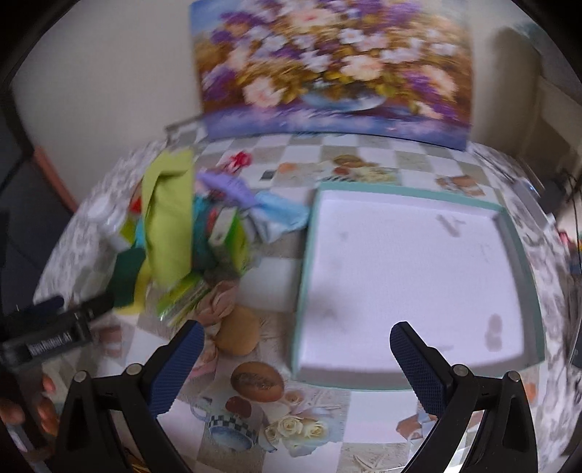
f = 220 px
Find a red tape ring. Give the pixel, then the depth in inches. Not in the image
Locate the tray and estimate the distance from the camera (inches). (302, 291), 7.9 in
